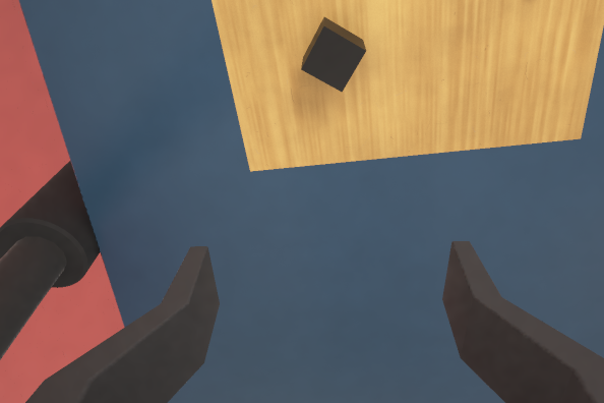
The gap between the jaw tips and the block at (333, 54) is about 10 inches.
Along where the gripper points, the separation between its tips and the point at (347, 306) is 11 inches.
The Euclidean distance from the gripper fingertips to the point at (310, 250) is 14 inches.
